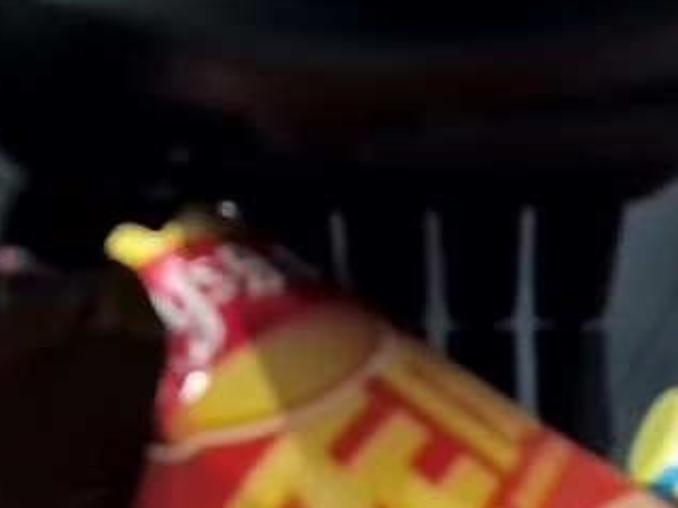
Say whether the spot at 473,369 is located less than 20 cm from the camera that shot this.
Yes

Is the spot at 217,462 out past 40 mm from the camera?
Yes

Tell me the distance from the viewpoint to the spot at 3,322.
5.8 cm

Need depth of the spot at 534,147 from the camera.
6.6 cm

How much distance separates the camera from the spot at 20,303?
5.9 cm

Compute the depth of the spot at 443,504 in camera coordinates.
6.9 cm

